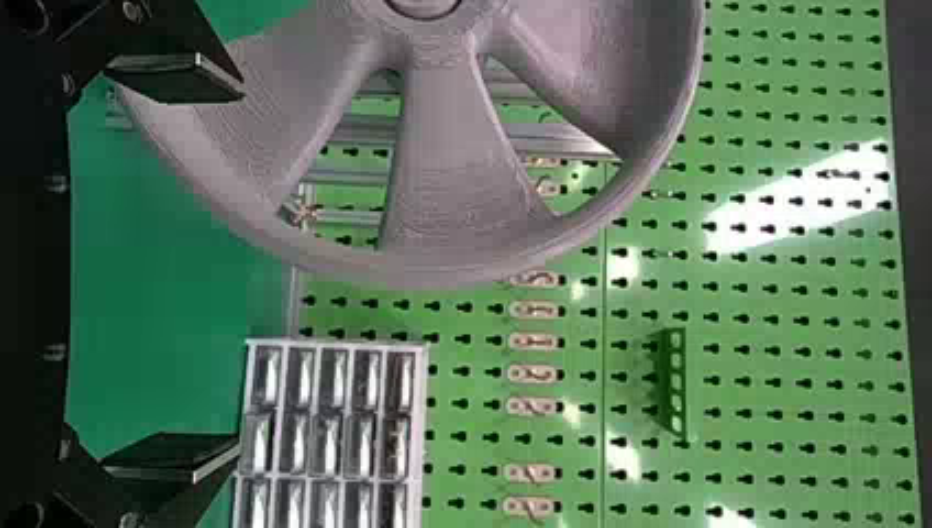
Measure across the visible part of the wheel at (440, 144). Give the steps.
True size ≈ 23.0 cm
Edges: (154, 144), (673, 144)
Apparent size = 673 - 154 = 519 px
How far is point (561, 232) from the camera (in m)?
0.214
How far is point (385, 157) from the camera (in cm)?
79.5
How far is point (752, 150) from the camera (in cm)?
79.8
